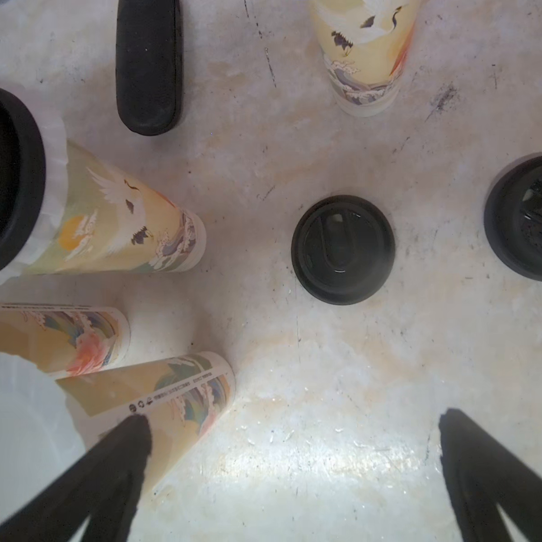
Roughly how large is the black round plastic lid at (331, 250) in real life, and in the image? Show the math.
Physical size ≈ 8.7 cm
Endpoints: (292, 250), (394, 250)
Size in pixels = 394 - 292 = 102 px
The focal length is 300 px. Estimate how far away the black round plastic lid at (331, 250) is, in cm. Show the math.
Distance = focal length × physical size / size in pixels = 300 × 8.7 / 102 = 25.6 cm
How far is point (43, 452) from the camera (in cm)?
12.5
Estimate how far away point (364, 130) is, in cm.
27.9
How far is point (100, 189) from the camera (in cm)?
17.6
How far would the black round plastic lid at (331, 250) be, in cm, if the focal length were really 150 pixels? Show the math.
Distance = focal length × physical size / size in pixels = 150 × 8.7 / 102 = 12.8 cm
